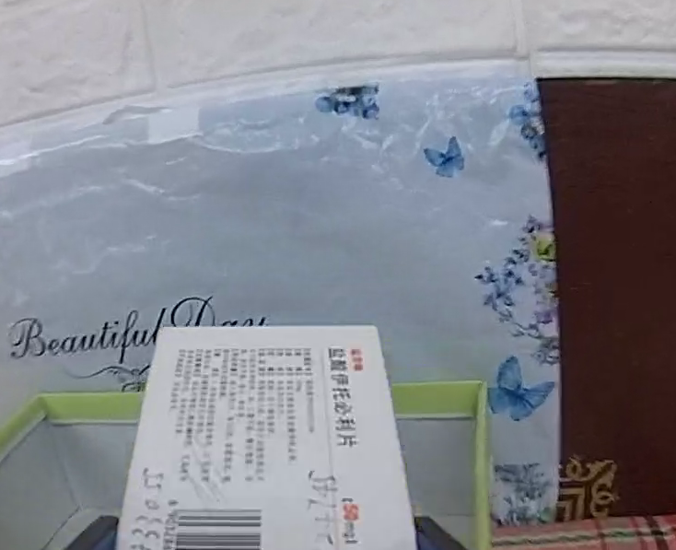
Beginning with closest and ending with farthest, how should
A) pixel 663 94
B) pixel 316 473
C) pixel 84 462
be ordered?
pixel 316 473 → pixel 663 94 → pixel 84 462

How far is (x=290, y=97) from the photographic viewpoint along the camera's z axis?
34.5 centimetres

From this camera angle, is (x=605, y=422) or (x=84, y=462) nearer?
(x=605, y=422)

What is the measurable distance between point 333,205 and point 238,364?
192 millimetres

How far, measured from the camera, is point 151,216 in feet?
1.205

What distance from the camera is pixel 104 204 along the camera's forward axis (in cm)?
37.0

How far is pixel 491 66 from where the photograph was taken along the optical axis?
34.1 centimetres

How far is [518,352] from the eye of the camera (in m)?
0.355

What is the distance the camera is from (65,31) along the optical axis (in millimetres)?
370

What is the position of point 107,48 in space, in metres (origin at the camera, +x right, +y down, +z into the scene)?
(-0.130, -0.135, 0.369)

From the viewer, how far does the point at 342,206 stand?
35.0 cm

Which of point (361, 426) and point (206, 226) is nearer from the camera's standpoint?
point (361, 426)

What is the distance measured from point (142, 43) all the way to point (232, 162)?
0.307ft

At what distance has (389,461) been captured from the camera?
0.473 feet

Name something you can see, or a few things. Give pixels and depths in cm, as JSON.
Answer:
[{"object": "white medicine box", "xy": [265, 496], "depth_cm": 13.5}]

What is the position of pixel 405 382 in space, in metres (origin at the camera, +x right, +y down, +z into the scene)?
(0.037, 0.058, 0.369)

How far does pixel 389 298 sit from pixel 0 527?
260 millimetres

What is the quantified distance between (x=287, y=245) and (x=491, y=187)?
0.109 m
